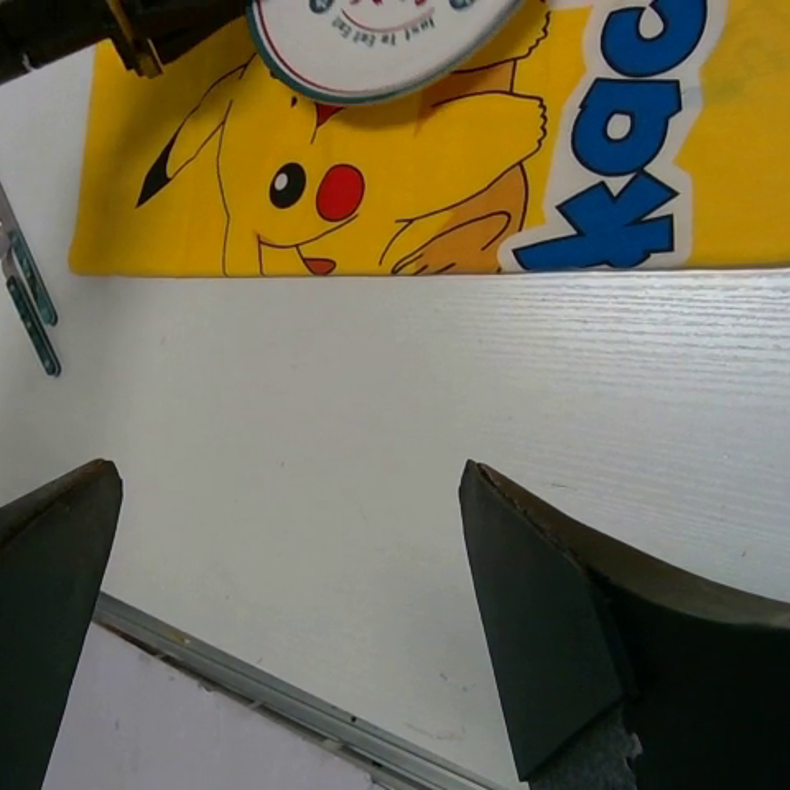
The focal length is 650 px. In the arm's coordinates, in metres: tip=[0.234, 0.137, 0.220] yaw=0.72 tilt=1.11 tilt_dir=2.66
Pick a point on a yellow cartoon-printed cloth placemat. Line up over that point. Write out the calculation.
Yellow cartoon-printed cloth placemat: at (639, 132)
Where the gripper would land: (549, 475)
Error right in the image ≈ 0.048 m
Error up in the image ≈ 0.160 m
Image right, in the arm's axes = (cos(yaw), sin(yaw)) = (cos(0.72), sin(0.72)) = (0.752, 0.659)
Image up, in the arm's axes = (-sin(yaw), cos(yaw)) = (-0.659, 0.752)
Move = error right × image right + error up × image up = 0.048 × (0.752, 0.659) + 0.160 × (-0.659, 0.752) = (-0.069, 0.152) m
Goal = tip + move = (0.234, 0.137) + (-0.069, 0.152) = (0.165, 0.289) m
Length of the move = √((-0.069)² + 0.152²) = 0.167 m
Already lined up (within 0.02 m)? 0.167 ≥ 0.02, so no
